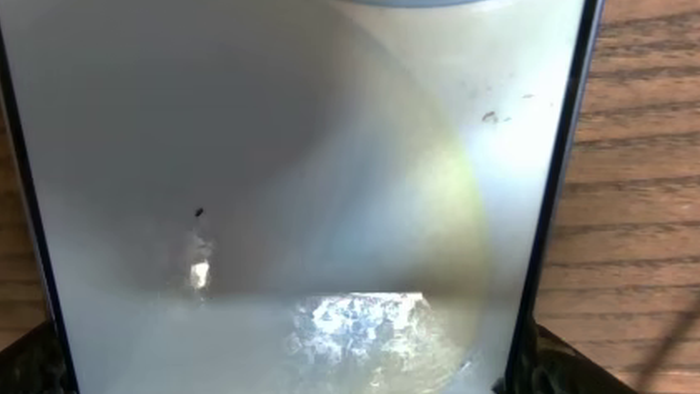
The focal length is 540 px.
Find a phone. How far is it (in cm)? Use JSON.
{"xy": [290, 27], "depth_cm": 6.4}
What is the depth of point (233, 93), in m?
0.067
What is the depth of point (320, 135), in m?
0.069
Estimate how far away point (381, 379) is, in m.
0.086
